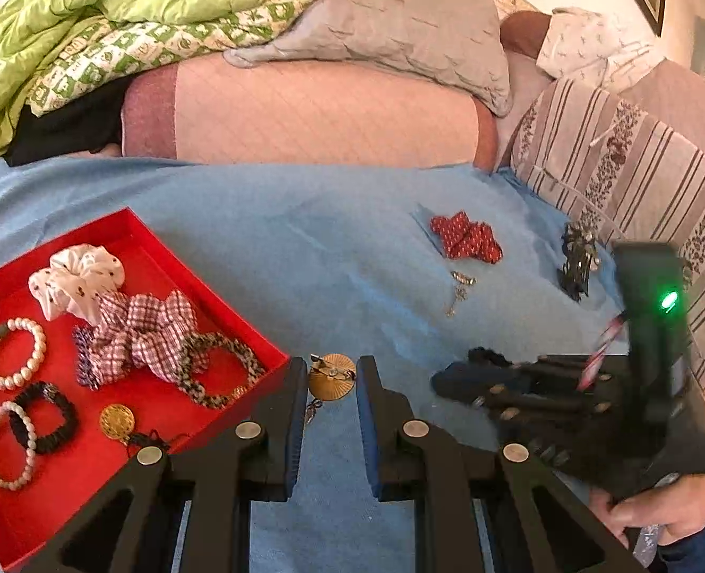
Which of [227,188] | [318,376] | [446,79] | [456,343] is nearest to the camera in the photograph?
[318,376]

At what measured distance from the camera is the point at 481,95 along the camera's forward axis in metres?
0.642

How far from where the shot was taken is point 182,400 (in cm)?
18.4

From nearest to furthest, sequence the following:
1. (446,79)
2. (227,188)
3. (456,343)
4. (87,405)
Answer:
(87,405), (456,343), (227,188), (446,79)

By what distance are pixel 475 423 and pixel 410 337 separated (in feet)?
0.311

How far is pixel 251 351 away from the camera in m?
0.217

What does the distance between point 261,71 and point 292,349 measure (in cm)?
45.6

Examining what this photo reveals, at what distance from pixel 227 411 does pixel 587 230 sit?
0.634 meters

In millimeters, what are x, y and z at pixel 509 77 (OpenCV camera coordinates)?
(431, -553, 668)

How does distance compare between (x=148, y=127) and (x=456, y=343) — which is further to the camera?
(x=148, y=127)

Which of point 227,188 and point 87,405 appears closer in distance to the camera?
point 87,405

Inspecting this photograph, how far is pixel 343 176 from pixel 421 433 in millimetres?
487

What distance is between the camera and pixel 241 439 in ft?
0.239

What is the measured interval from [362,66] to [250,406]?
1.941 ft

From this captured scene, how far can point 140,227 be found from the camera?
0.848 feet

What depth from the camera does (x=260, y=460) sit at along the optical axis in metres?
0.070

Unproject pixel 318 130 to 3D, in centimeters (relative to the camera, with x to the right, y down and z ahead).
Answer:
(-5.5, -26.9, 51.8)

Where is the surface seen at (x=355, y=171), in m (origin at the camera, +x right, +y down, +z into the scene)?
(0.007, -0.197, 0.538)

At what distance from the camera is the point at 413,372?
0.256 metres

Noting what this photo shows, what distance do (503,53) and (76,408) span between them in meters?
0.998

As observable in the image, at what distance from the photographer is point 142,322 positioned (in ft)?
0.623

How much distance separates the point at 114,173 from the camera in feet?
1.184

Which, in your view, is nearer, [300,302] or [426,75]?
[300,302]
